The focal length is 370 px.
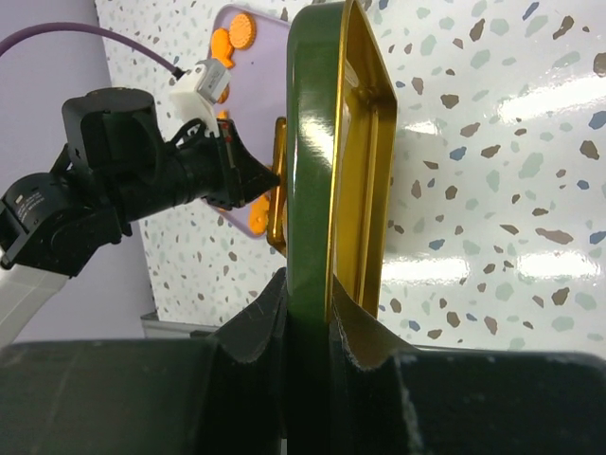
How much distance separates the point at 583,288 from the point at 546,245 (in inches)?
1.95

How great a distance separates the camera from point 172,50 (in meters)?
0.650

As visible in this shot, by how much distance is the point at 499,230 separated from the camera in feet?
1.253

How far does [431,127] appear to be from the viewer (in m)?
0.407

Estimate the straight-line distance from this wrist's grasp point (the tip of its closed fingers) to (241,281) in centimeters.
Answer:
50.3

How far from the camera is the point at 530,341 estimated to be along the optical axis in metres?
0.380

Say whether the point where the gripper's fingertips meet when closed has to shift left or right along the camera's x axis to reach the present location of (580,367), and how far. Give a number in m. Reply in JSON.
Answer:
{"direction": "right", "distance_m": 0.026}

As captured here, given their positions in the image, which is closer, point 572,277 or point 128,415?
point 128,415

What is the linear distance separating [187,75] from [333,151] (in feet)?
1.132

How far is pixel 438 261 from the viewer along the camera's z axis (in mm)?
425

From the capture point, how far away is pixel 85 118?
287 millimetres

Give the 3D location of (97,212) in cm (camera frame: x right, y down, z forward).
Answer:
(-18.2, -1.8, 31.5)

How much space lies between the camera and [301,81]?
91 millimetres

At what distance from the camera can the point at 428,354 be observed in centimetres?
3.4

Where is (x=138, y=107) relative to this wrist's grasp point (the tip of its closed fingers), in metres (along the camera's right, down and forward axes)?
(-0.141, -0.122, 0.157)

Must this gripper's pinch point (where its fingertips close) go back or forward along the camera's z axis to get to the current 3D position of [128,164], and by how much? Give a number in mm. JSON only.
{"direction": "forward", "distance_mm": 178}

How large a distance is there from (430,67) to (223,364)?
0.428 meters

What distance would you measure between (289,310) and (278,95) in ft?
1.565

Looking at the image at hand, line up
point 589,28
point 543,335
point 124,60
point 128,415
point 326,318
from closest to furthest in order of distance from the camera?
point 128,415 → point 326,318 → point 589,28 → point 543,335 → point 124,60

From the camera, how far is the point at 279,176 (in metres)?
0.489

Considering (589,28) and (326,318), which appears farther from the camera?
(589,28)

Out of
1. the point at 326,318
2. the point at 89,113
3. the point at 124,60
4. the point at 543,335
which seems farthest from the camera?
the point at 124,60

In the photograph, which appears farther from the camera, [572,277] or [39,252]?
[572,277]

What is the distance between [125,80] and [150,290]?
0.465 meters

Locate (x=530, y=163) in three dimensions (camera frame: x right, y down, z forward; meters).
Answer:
(0.212, -0.067, 0.356)

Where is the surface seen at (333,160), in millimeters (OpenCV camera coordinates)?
(6, -17, 89)

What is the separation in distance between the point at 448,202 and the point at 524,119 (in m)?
0.107
